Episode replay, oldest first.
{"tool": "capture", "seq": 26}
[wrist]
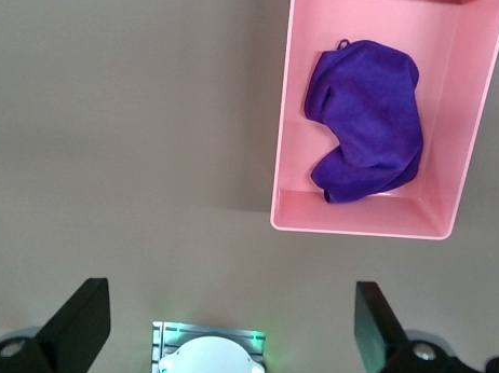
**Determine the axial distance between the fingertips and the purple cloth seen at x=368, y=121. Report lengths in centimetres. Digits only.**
41.6

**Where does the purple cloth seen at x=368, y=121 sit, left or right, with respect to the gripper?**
right

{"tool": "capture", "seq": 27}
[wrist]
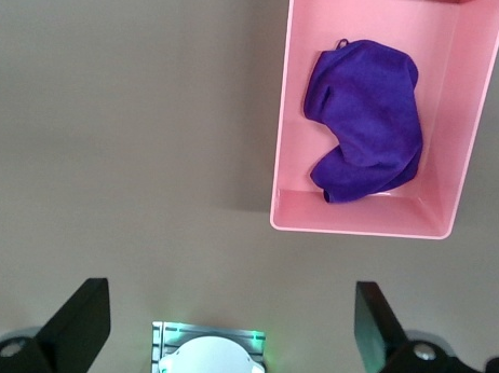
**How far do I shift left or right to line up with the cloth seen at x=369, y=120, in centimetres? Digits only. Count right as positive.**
16.0

